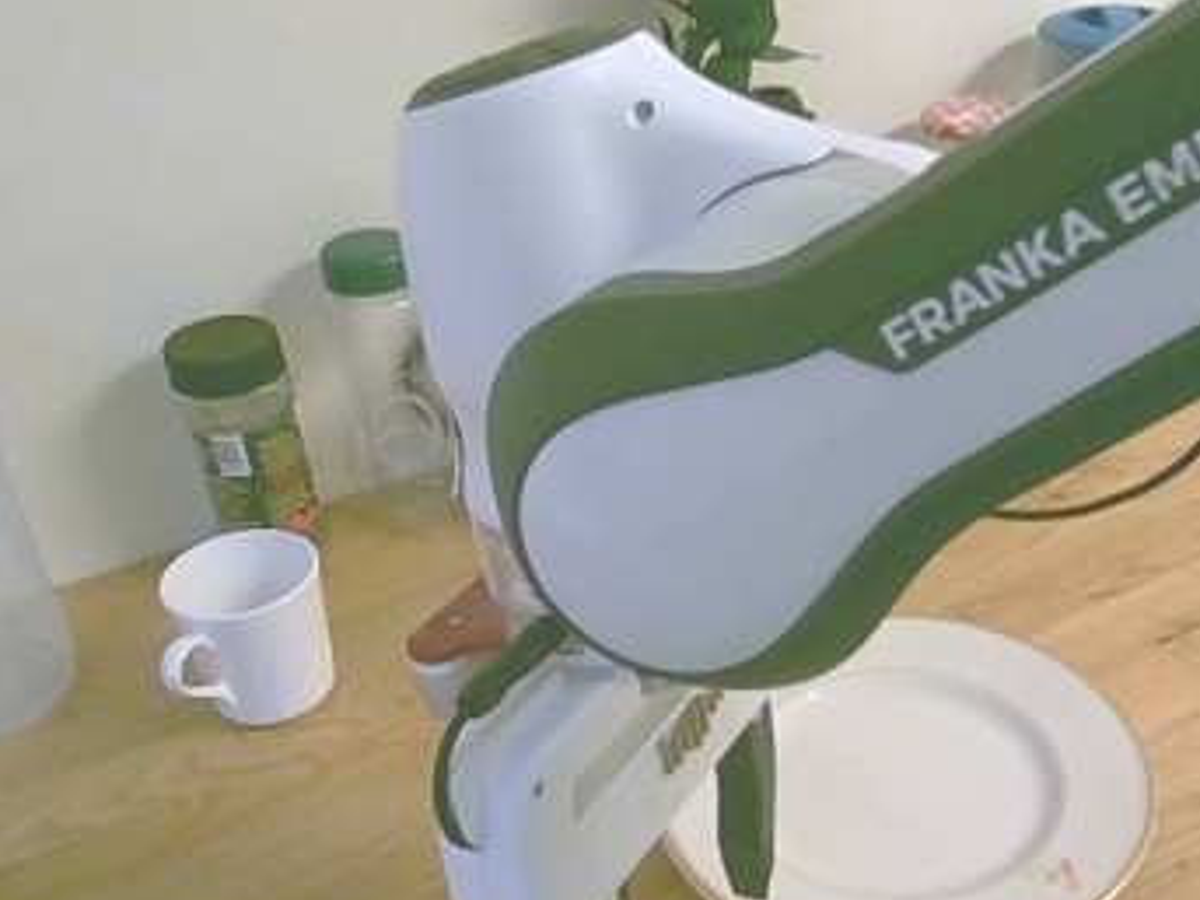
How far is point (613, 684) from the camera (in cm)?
43.6
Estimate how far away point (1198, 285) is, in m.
0.239
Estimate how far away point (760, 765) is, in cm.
55.6
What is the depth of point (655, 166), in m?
0.359
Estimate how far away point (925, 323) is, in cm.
25.2
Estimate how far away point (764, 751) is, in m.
0.557
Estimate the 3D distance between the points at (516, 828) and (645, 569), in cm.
14.8
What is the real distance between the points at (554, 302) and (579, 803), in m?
0.157
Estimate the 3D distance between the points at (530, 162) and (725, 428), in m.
0.126
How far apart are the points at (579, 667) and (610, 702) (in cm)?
1.5
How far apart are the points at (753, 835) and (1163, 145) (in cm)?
38.6
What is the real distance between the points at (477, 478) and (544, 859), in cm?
11.7
